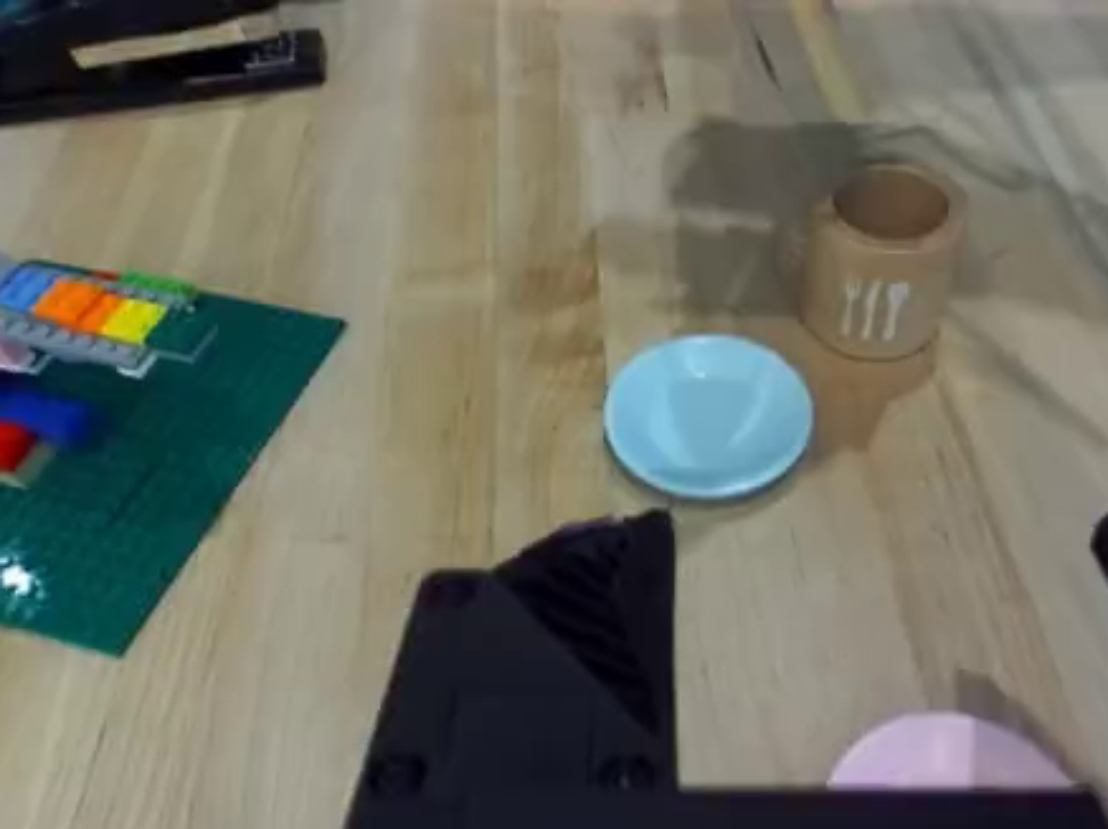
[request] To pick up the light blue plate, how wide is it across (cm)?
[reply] 8.0 cm
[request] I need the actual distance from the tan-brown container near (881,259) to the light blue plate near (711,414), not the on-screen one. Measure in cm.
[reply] 8.6 cm
